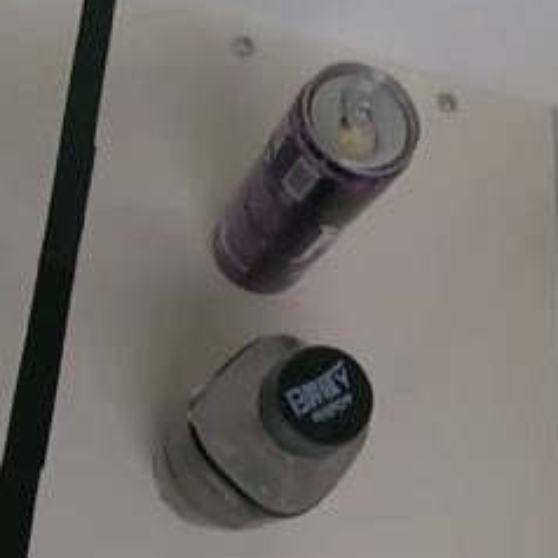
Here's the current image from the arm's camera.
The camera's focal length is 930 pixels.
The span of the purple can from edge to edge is 5.1cm.
